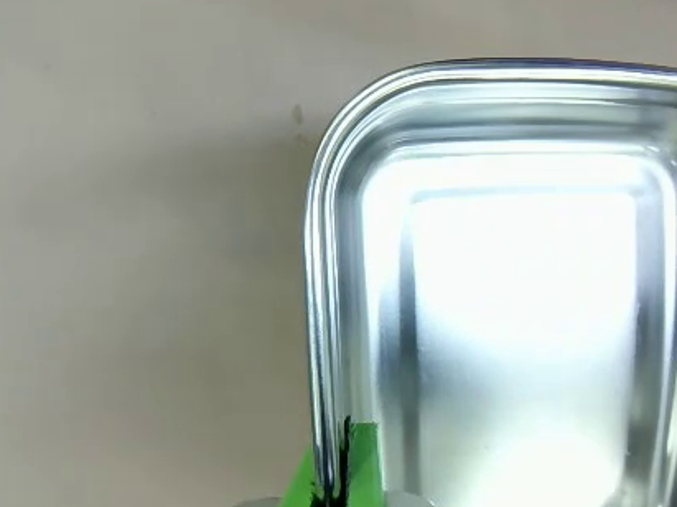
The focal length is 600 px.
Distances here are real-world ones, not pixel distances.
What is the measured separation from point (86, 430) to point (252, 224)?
155 mm

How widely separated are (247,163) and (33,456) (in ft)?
0.711

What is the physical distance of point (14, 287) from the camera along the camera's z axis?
30.7cm

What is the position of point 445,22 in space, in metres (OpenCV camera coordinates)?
(0.061, -0.131, 0.320)

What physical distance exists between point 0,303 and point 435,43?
28.8 cm

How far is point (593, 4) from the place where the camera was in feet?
1.073

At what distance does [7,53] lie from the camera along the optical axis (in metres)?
0.298

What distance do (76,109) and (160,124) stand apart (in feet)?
0.164

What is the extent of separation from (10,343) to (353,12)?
0.271 metres

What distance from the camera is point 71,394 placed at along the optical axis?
0.315 meters

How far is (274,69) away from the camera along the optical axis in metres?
0.313

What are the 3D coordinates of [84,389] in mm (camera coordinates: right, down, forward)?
(-145, 76, 315)

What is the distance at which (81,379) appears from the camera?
315 millimetres

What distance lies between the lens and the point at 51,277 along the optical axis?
0.309 metres

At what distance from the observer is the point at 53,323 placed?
31.1 centimetres

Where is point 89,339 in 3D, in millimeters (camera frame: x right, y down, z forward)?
(-139, 47, 314)

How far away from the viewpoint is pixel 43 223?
30.7cm

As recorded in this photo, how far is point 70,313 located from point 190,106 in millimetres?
133
